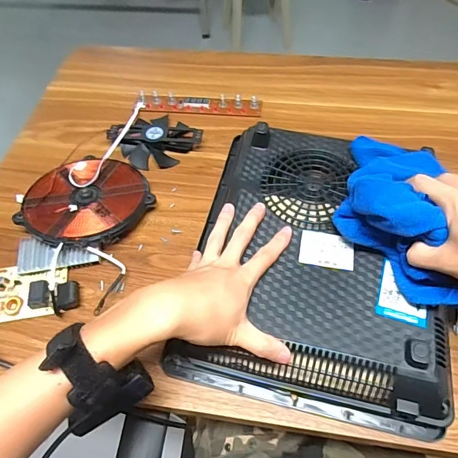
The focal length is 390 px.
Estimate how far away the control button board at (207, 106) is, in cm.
62.6
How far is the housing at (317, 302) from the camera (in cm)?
44.6
